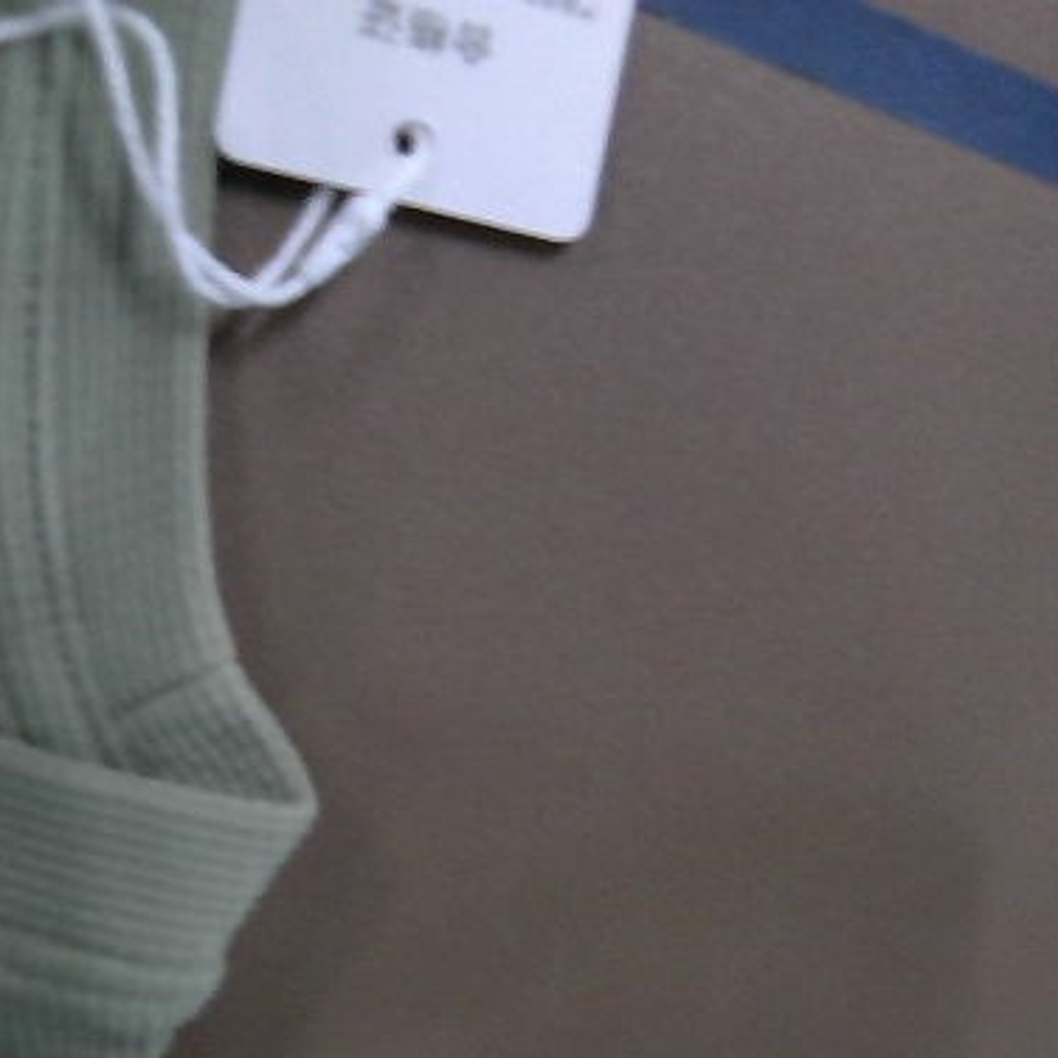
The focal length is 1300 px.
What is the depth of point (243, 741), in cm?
13.6
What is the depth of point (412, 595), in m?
0.143
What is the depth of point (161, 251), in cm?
12.9
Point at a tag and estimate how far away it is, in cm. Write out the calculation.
Location: (429, 97)
Opposite edges: (228, 49), (612, 126)
Size in pixels = √((612 − 228)² + (126 − 49)²) = 392 px
Physical size ≈ 4.1 cm
Distance from the camera = focal length × physical size ÷ size in pixels = 1300 × 4.1 ÷ 392 = 13.6 cm
